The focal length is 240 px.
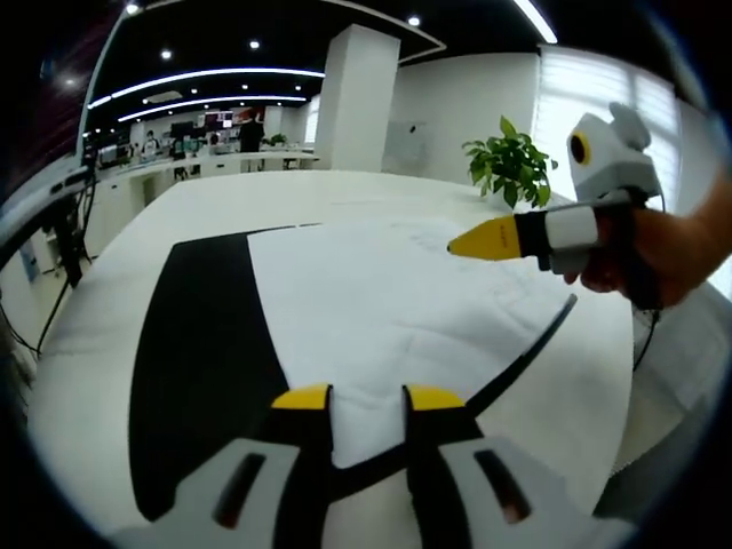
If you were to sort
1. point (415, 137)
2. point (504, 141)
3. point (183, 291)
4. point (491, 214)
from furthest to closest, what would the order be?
point (415, 137), point (504, 141), point (491, 214), point (183, 291)

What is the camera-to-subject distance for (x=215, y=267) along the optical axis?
21.4 centimetres

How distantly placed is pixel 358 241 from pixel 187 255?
0.215 meters

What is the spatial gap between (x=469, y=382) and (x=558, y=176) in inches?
101.54

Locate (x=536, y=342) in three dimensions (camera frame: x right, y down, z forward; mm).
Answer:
(154, 63, 173)

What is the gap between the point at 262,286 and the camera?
7.77 inches

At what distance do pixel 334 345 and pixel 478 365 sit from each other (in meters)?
0.097

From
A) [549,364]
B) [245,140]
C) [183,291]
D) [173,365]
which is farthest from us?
[245,140]

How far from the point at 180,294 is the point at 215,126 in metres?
5.147

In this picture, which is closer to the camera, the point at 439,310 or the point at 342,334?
the point at 342,334

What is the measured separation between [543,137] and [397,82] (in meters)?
2.777

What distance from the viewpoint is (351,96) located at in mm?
2231

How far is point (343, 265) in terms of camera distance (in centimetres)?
24.1

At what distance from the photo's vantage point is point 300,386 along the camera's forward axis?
121 mm

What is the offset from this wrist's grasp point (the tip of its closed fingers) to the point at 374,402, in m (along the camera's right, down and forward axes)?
(0.000, 0.010, 0.001)

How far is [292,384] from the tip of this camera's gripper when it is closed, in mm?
47

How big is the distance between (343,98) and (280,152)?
0.973m

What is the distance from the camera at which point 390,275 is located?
232 millimetres

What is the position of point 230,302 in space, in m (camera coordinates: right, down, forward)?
(-0.113, 0.024, 0.174)

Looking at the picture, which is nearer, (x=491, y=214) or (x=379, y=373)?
(x=379, y=373)

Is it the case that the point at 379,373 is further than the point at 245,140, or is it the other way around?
the point at 245,140

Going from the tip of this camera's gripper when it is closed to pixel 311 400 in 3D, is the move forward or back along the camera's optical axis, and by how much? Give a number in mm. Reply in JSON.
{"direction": "back", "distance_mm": 33}

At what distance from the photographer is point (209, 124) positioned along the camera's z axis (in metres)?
3.245

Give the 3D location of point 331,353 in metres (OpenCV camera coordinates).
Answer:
(-0.023, 0.050, 0.144)

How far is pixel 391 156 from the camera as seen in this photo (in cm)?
338.1

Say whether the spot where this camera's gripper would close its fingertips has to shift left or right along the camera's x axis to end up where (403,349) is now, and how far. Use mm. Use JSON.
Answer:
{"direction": "right", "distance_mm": 20}

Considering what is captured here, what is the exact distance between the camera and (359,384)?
4.95 inches
